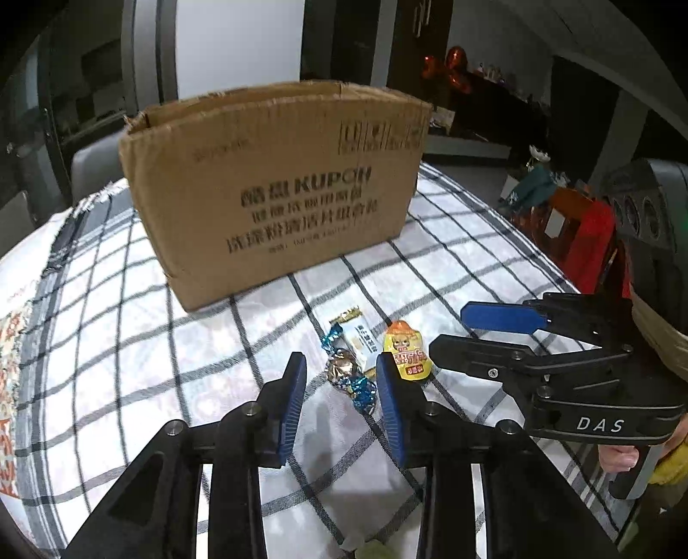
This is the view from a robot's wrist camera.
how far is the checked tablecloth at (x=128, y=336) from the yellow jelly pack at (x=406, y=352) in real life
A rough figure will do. about 232 millimeters
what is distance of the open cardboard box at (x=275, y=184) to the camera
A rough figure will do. about 159 millimeters
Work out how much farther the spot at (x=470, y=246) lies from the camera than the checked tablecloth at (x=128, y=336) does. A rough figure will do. about 117 millimeters
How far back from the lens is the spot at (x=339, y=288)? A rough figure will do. about 231 millimeters
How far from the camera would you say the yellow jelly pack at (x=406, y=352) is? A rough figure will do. about 174 millimeters
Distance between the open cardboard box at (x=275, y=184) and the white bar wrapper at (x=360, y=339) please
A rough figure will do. about 122 millimeters
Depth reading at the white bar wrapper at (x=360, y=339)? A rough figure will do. about 187 millimeters
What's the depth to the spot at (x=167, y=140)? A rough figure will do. about 99 millimeters
